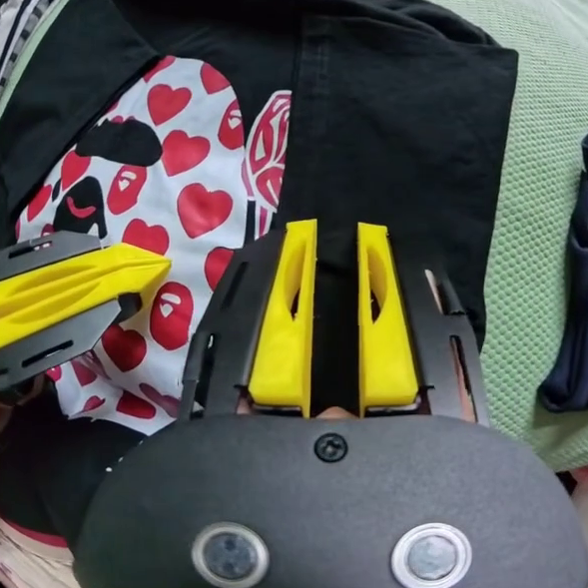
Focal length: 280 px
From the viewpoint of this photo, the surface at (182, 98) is 6.9 inches away.
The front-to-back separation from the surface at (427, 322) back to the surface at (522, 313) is 3.4 inches.
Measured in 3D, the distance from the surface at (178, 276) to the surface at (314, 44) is 8.0 inches.
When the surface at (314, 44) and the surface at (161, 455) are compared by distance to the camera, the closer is the surface at (161, 455).
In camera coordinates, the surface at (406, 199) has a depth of 6.4 inches.
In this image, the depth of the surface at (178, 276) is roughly 6.9 inches.
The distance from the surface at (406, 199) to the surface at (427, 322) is 4.6 inches.
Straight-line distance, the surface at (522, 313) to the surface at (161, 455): 8.8 inches.
